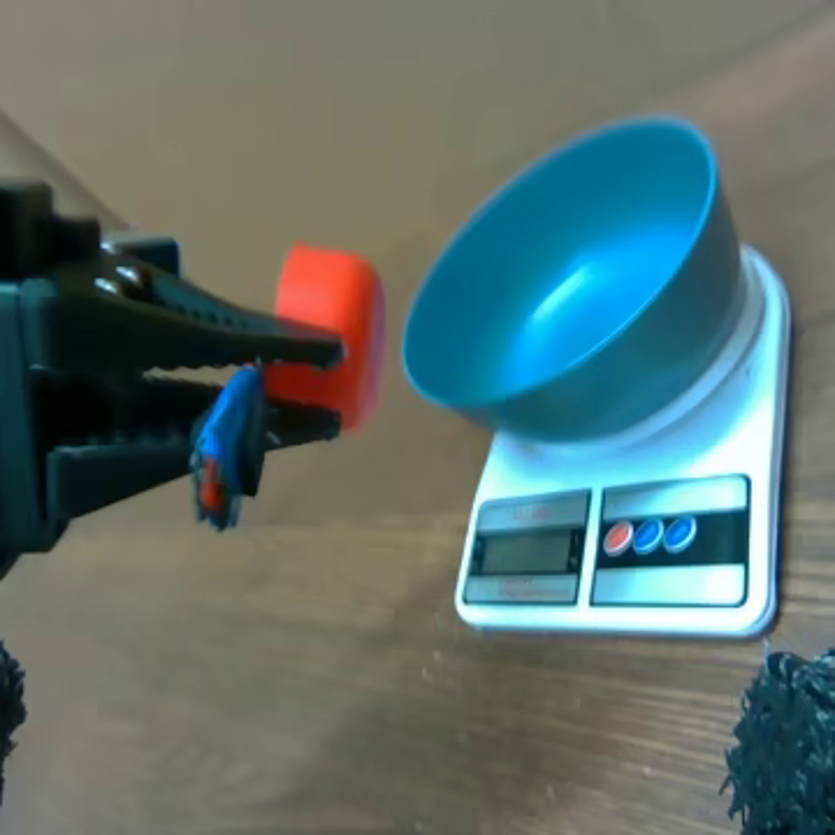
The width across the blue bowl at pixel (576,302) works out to 15.2 centimeters.
